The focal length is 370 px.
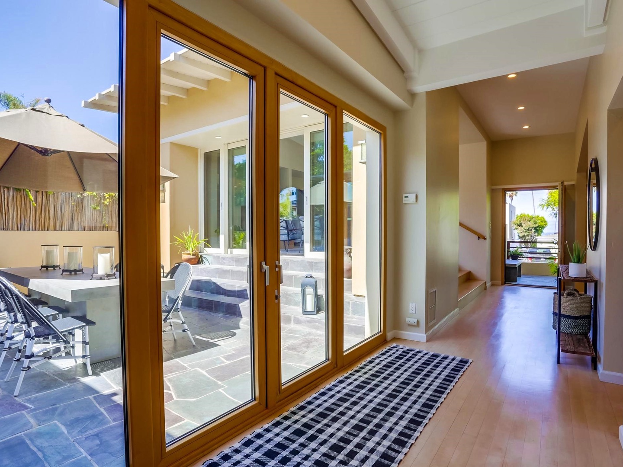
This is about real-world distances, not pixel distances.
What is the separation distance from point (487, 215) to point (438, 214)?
3734mm

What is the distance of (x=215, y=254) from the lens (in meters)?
2.19

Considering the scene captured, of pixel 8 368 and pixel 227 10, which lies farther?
pixel 227 10

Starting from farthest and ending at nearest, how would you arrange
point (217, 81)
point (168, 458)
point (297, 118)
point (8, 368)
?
point (297, 118) > point (217, 81) > point (168, 458) > point (8, 368)

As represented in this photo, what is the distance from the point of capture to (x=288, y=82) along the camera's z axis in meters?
2.54

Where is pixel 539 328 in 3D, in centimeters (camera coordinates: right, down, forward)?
(272, 113, 443)

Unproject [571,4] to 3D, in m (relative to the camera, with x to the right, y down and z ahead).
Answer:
(2.10, -1.84, 2.98)

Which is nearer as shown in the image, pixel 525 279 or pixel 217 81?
pixel 217 81

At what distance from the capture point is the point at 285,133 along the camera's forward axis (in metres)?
2.60

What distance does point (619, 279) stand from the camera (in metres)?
2.81

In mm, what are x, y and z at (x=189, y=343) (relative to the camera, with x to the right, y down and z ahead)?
(-651, 592, 2013)

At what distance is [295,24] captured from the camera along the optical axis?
2.29 metres

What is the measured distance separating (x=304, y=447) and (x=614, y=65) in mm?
3118

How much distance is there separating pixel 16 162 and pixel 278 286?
4.96 feet

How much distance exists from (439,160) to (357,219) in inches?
56.4

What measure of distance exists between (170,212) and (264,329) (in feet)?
3.04

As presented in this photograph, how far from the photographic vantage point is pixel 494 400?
2.61 meters

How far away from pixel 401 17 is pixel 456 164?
7.76 ft

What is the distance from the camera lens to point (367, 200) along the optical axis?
382cm

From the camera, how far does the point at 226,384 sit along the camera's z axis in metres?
2.18

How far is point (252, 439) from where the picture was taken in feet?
6.84

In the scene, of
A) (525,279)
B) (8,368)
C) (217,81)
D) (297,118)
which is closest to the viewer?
(8,368)
